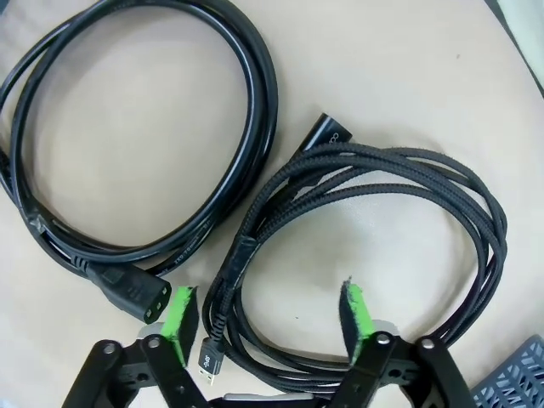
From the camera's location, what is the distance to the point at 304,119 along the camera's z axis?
13.9 cm

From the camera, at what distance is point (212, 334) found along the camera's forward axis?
15.6 centimetres

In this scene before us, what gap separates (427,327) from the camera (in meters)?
0.183

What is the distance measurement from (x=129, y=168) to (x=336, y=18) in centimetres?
12.6

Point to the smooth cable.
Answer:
(269,110)

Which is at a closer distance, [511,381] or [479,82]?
[479,82]

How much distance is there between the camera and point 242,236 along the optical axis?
139 mm

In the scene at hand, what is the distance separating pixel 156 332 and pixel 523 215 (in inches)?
8.96

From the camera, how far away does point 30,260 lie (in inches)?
6.30

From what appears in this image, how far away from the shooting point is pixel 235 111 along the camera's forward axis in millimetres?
137

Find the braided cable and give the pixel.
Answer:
(240, 254)

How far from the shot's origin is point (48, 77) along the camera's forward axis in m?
0.125

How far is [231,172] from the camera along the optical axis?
0.446ft

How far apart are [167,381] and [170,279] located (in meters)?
0.081

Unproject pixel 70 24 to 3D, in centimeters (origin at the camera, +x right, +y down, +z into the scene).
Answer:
(-9.5, -8.8, 10.3)

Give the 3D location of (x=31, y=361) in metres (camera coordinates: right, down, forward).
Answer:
(-0.222, 0.139, 0.194)

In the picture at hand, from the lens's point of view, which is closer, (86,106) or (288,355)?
(86,106)

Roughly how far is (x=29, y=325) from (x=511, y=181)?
1.196 ft

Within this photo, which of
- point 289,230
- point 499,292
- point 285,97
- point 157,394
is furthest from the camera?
point 157,394
